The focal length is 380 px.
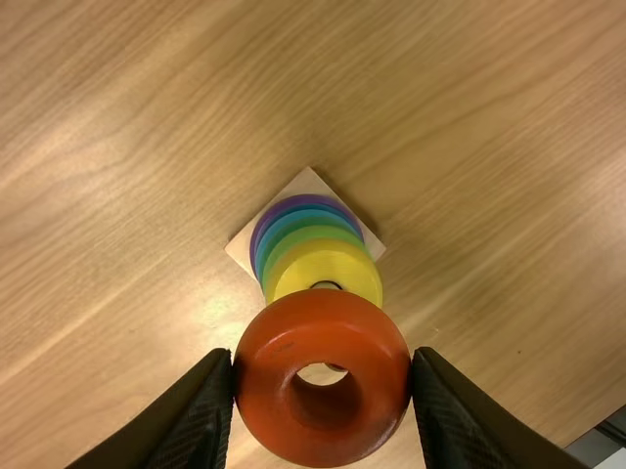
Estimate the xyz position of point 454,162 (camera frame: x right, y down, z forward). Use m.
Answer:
(0.106, -0.054, 0.294)

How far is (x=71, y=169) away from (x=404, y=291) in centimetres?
26.4

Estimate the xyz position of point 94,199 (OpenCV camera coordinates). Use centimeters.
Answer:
(-16.0, -2.4, 27.4)

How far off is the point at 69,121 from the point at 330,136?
0.603ft

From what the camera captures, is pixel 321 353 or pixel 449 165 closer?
pixel 321 353

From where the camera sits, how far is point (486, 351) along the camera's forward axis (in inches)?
12.58

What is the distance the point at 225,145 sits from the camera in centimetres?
27.7

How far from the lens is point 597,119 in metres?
0.300

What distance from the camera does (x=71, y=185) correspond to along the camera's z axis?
27.1 cm

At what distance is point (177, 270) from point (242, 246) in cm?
5.8

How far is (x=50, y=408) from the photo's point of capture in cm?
29.4

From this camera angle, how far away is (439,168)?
0.964ft

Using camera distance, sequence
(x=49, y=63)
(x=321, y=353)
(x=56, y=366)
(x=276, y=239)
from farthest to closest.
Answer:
(x=56, y=366) → (x=49, y=63) → (x=276, y=239) → (x=321, y=353)

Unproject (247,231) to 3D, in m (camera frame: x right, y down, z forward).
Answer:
(-0.048, -0.001, 0.269)

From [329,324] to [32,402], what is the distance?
0.324 metres

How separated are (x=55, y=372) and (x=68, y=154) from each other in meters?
0.166

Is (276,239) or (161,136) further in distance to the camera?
(161,136)

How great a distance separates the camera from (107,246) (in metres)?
0.280

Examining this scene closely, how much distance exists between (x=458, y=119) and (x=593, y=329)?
21.7cm

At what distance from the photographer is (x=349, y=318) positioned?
3.33 inches

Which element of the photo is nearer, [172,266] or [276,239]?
[276,239]

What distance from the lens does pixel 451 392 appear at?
0.227 ft

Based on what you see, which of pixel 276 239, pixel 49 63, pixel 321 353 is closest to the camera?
pixel 321 353
